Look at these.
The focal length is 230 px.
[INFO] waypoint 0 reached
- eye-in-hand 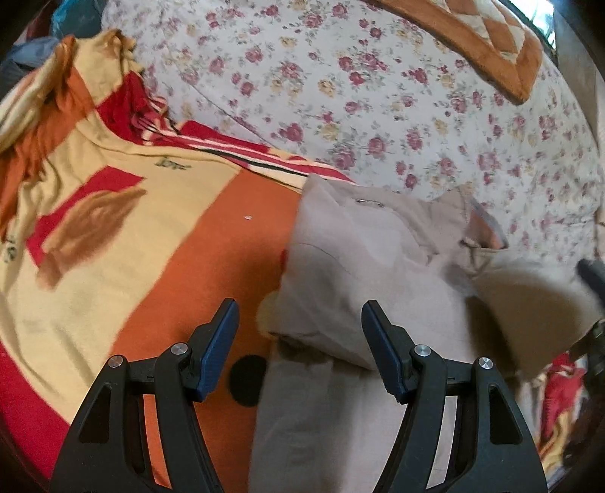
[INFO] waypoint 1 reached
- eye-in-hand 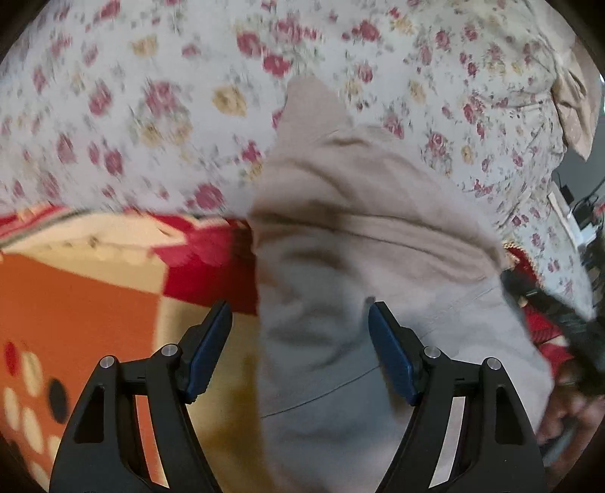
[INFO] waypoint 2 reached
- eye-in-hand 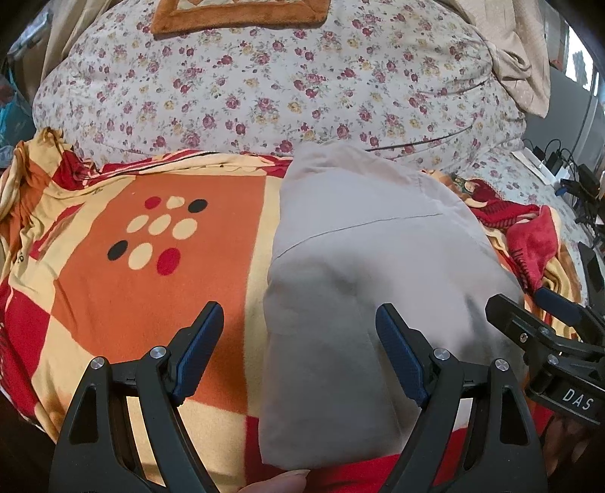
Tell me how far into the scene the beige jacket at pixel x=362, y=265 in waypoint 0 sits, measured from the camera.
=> 181 mm
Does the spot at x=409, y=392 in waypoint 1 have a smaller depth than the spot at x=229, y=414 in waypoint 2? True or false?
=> true
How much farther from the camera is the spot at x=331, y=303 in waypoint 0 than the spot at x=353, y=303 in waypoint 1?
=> 40 mm
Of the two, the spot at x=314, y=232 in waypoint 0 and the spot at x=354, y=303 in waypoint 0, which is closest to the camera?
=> the spot at x=354, y=303 in waypoint 0
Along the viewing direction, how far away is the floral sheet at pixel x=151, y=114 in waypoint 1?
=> 131 mm
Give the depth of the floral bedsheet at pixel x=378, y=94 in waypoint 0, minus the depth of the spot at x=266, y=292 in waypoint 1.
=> 140 mm
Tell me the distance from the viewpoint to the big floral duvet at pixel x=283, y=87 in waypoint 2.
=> 371 mm
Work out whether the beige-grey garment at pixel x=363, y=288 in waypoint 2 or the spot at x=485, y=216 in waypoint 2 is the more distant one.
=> the spot at x=485, y=216 in waypoint 2
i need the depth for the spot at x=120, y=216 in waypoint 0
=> 152 mm
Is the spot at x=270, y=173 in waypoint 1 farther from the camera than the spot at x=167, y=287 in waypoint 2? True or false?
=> false
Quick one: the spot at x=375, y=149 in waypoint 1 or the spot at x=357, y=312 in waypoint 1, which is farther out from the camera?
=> the spot at x=375, y=149 in waypoint 1
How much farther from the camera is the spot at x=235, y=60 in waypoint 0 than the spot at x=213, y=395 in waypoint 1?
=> 129 mm
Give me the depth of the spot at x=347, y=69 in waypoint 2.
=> 377 mm
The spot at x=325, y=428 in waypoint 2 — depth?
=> 84 mm
